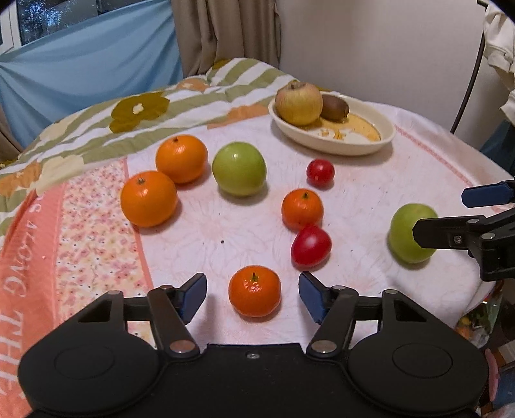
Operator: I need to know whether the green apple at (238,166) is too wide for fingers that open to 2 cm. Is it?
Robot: Yes.
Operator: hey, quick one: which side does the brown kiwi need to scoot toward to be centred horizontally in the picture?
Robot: left
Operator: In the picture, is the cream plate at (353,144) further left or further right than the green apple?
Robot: right
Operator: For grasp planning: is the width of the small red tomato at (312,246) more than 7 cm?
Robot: No.
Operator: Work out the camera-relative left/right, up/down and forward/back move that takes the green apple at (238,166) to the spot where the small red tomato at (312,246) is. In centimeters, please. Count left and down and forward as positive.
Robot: (-5.8, 7.0, -3.6)
